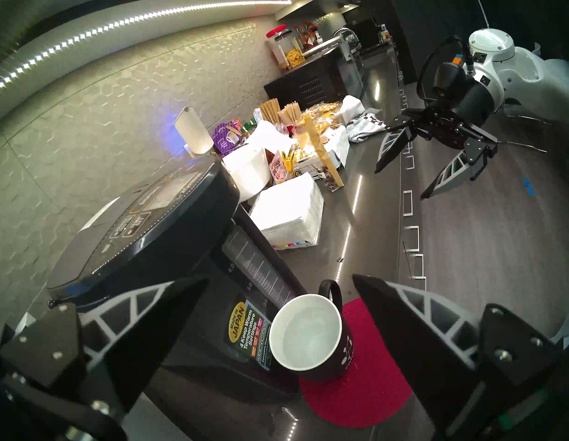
Relative to the camera, pixel [263, 23] is deeper than pixel [101, 294] by 105.3 cm.
Relative to the camera, pixel [80, 184] is deeper than pixel [89, 222] by 24.1 cm.
Relative to the camera, pixel [101, 201] is deeper than pixel [294, 364] by 26.5 cm.
